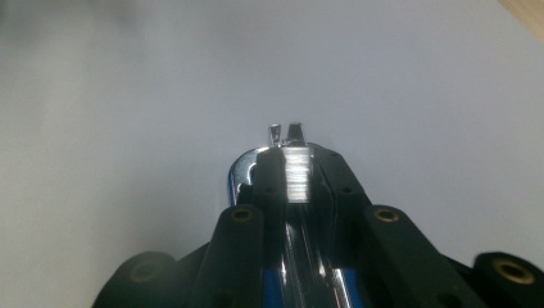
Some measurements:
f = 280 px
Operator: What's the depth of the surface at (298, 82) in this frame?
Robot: About 18.9 cm.
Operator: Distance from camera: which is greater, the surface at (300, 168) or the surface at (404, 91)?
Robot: The surface at (404, 91).
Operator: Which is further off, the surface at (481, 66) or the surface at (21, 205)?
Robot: The surface at (481, 66).
